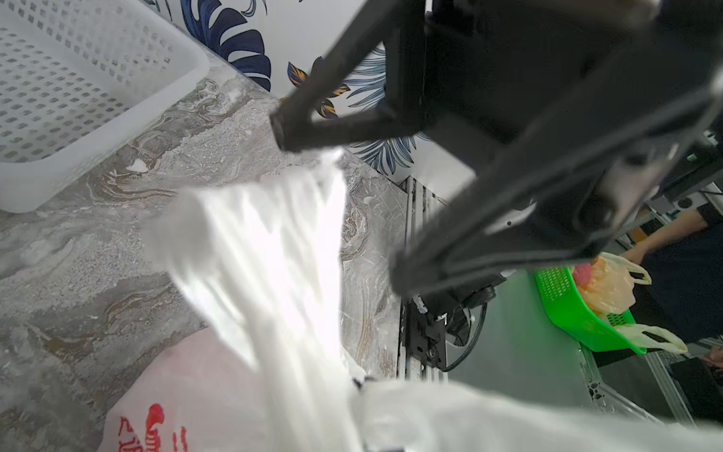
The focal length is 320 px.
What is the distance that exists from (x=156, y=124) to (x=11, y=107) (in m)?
0.129

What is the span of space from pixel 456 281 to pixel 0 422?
0.320m

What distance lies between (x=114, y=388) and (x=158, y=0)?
0.656 meters

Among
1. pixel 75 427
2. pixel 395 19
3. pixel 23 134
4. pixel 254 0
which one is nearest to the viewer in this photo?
pixel 395 19

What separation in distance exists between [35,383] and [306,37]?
590 mm

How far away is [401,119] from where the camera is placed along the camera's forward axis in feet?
0.490

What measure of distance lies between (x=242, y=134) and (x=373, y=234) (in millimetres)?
265

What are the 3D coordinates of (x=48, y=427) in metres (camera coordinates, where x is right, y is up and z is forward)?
(-0.223, -0.134, 0.237)

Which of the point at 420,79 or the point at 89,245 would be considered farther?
the point at 89,245

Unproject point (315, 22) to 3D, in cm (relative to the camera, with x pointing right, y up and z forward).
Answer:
(-8.4, 35.2, 58.7)

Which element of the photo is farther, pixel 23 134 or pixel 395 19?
pixel 23 134

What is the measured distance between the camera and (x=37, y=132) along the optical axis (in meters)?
0.331

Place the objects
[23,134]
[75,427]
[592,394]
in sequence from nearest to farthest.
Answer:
1. [75,427]
2. [23,134]
3. [592,394]

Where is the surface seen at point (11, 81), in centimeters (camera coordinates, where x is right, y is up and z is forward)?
(-37.2, 14.4, 34.3)

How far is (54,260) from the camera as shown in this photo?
0.944ft

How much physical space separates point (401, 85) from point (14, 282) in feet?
1.108

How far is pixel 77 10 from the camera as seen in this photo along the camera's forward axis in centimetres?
37.3

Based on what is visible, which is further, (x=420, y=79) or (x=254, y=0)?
(x=254, y=0)

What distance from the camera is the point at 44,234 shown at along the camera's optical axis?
0.292 m

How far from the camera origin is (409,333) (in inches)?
19.06

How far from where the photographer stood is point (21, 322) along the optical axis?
10.06 inches

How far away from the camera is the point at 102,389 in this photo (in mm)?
263

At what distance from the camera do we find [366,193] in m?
0.623
